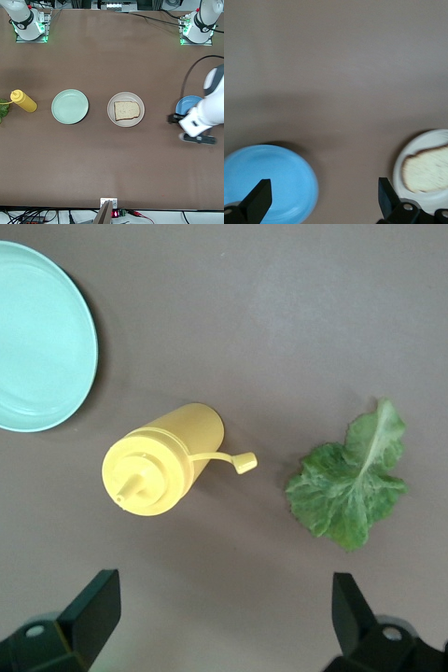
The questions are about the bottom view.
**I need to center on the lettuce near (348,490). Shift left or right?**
right

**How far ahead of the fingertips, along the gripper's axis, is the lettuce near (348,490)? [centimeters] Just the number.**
22.8

